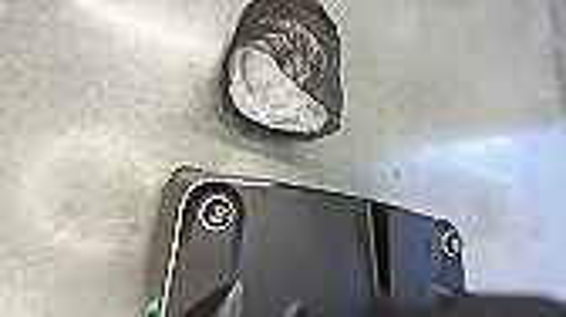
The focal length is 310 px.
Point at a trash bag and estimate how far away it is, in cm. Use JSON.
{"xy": [281, 79], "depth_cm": 65.0}
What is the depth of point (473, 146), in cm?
126.4
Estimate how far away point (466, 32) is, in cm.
130.6
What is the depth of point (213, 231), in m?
0.474
